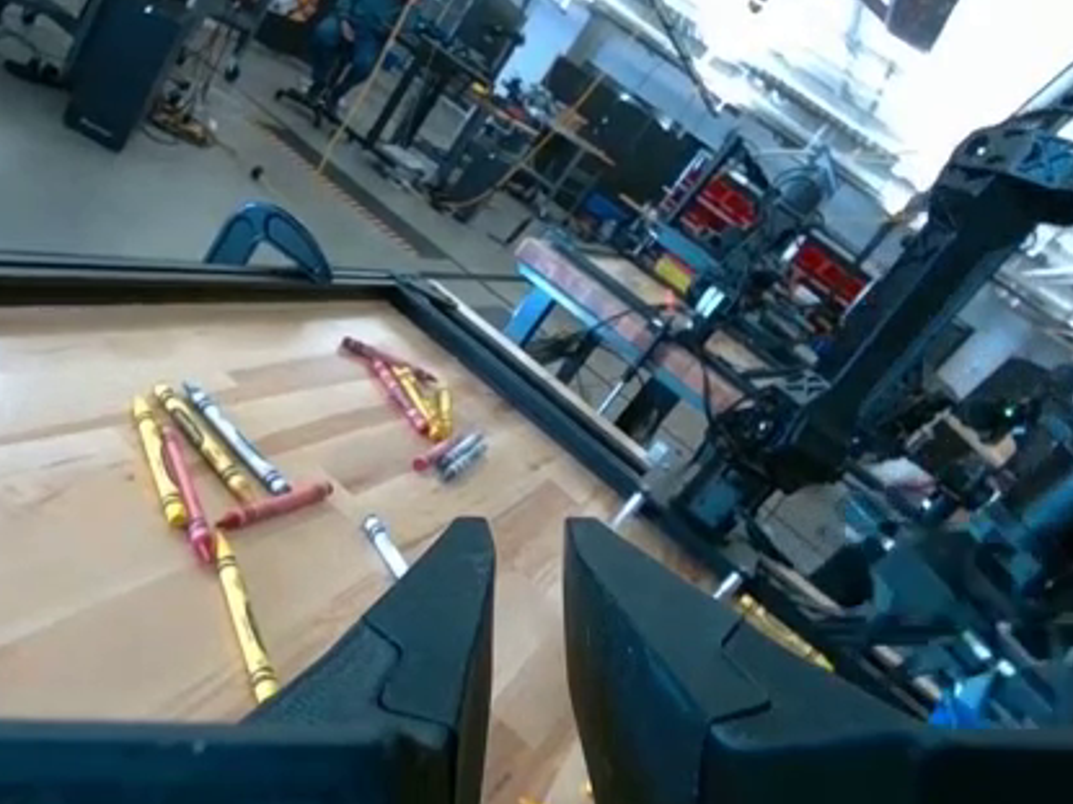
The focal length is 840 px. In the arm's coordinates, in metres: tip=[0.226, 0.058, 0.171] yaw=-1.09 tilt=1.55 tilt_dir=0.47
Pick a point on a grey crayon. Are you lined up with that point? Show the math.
Grey crayon: at (202, 399)
Where the gripper would land, going straight down: below the picture
Error right in the picture: about -0.071 m
Error up in the picture: about 0.339 m
Picture right, in the arm's axes = (cos(yaw), sin(yaw)) = (cos(-1.09), sin(-1.09)) = (0.462, -0.887)
Picture up, in the arm's axes = (-sin(yaw), cos(yaw)) = (0.887, 0.462)
Move = error right * picture right + error up * picture up = -0.071 * (0.462, -0.887) + 0.339 * (0.887, 0.462) = (0.268, 0.220) m
Goal = tip + move = (0.226, 0.058) + (0.268, 0.220) = (0.494, 0.278) m
Distance to move = sqrt(0.268^2 + 0.220^2) = 0.347 m
Lined up (within 0.02 m)? 0.347 >= 0.02, so no
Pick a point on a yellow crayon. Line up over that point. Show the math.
Yellow crayon: at (169, 489)
Where the gripper would land, going straight down: below the picture
Error right in the picture: about -0.057 m
Error up in the picture: about 0.252 m
Picture right, in the arm's axes = (cos(yaw), sin(yaw)) = (cos(-1.09), sin(-1.09)) = (0.462, -0.887)
Picture up, in the arm's axes = (-sin(yaw), cos(yaw)) = (0.887, 0.462)
Move = error right * picture right + error up * picture up = -0.057 * (0.462, -0.887) + 0.252 * (0.887, 0.462) = (0.197, 0.167) m
Goal = tip + move = (0.226, 0.058) + (0.197, 0.167) = (0.423, 0.225) m
Distance to move = sqrt(0.197^2 + 0.167^2) = 0.258 m
Lined up before moving (within 0.02 m)? 0.258 >= 0.02, so no
